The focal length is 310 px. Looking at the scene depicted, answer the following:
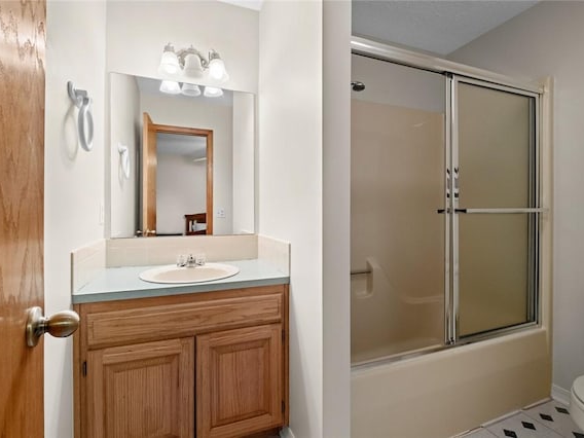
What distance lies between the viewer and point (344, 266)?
4.12 feet

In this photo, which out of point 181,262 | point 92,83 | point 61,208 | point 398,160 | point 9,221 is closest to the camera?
point 9,221

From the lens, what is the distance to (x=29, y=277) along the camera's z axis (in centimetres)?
56

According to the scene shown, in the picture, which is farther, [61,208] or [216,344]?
[216,344]

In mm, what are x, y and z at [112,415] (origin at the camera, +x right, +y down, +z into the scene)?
(-746, 818, 1279)

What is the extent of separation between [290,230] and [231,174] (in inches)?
29.9

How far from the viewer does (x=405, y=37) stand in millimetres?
2464

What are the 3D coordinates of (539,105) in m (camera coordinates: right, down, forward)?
(1.65, -0.76, 2.06)

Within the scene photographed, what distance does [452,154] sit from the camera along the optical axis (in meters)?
1.90

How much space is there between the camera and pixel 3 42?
47cm

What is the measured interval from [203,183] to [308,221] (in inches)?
39.0

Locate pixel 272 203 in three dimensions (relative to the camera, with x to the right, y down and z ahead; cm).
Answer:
(-11, -9, 179)

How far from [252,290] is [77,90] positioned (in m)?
1.09

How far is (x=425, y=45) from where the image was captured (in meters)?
2.57

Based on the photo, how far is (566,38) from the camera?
1930 mm

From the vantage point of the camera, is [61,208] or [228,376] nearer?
[61,208]

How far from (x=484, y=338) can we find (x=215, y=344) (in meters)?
1.55

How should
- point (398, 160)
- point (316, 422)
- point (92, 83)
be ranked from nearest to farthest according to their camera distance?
point (316, 422) < point (92, 83) < point (398, 160)

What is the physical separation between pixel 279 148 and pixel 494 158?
1.49 meters

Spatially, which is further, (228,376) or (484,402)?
(484,402)

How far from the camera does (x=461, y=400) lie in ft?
5.44

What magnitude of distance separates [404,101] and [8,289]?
84.4 inches

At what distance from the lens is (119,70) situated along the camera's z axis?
1.81 m
